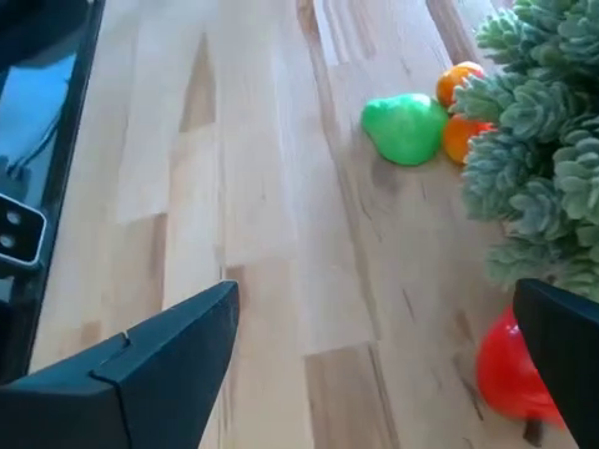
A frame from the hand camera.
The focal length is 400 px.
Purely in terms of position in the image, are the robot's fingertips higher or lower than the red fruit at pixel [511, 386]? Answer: The robot's fingertips are higher in the image.
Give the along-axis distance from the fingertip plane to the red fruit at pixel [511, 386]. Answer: About 4.1 cm along the axis.
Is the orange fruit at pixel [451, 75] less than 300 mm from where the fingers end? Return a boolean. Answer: True
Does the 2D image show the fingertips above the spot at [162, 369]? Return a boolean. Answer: True.
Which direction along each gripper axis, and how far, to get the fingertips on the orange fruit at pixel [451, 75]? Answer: Go 5.2 cm to the right, 5.4 cm up and 16.4 cm forward.
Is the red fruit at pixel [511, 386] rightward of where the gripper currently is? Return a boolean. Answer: True
